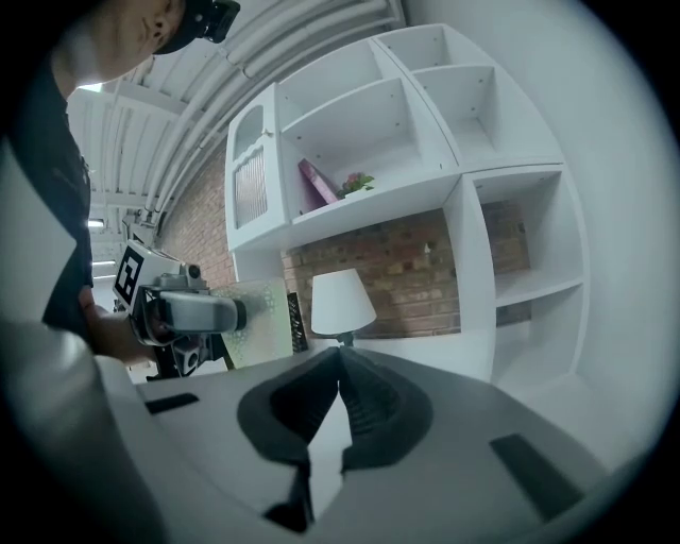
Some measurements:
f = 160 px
[request] From where the camera is, is the surface at column 236, row 259 the more distant one compared to the surface at column 462, row 179?
[reply] yes
[request] Let me know how far beyond the surface at column 334, row 122 the surface at column 392, row 159 sits along the viewing direction. Report lengths in cm.
[reply] 9.8
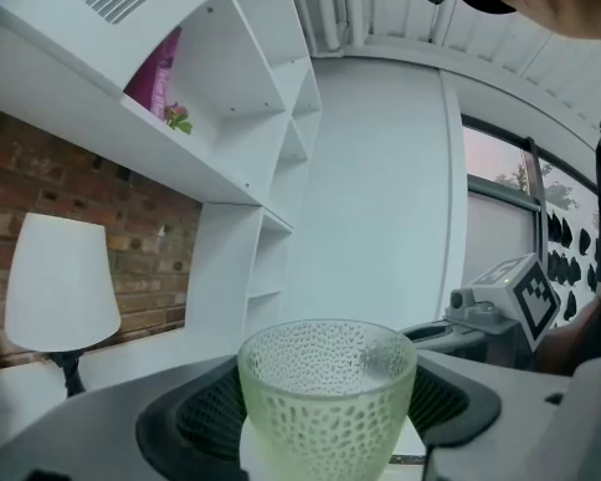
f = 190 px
[request] From where the camera is, is the surface at column 201, row 245 the more distant one compared to the surface at column 460, row 133?
[reply] no
[request] Let me know how far beyond the surface at column 168, row 339 the surface at column 417, row 276 sits along the viewing direction. Report lengths in cm.
[reply] 29.8
